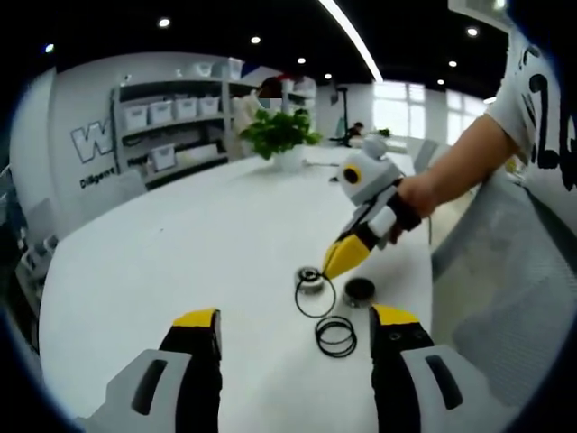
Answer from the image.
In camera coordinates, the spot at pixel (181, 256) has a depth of 13.0 inches.
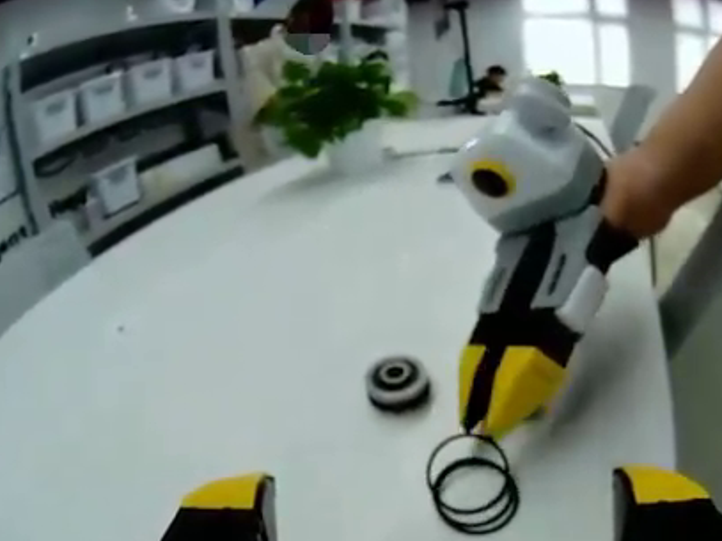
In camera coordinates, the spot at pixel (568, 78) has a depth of 158.9 inches.
